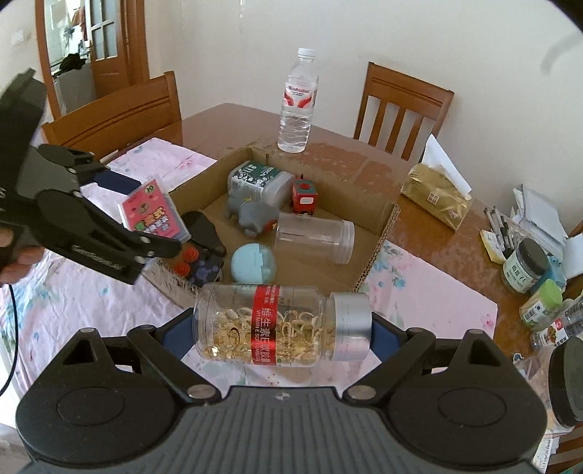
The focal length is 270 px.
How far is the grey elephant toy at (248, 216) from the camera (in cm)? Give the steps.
Actual size: about 4.0 cm
Opposite edges: (243, 231), (255, 201)
Size in pixels = sqrt((255 - 243)^2 + (231 - 201)^2) = 32 px
Distance = focal length * actual size / size in pixels = 270 * 4.0 / 32 = 33.8 cm
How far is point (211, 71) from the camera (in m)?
1.365
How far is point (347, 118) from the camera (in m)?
1.179
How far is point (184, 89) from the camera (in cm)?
155.5
